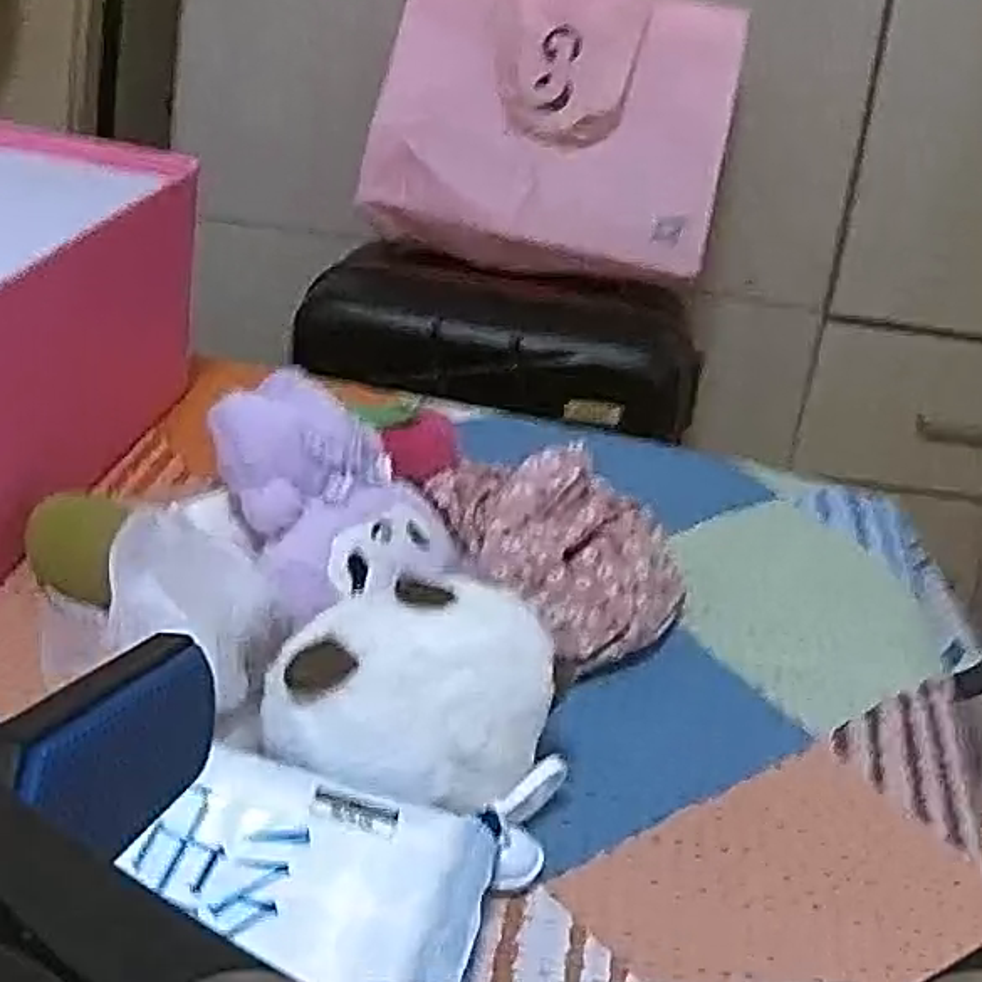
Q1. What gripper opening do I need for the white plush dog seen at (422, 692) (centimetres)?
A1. 7.2 centimetres

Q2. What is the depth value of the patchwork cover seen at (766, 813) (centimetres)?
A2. 36.9 centimetres

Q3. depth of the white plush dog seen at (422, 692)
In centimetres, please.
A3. 31.0 centimetres

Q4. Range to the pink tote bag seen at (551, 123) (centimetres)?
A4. 110.8 centimetres

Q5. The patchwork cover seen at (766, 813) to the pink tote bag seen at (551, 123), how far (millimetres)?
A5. 825 millimetres

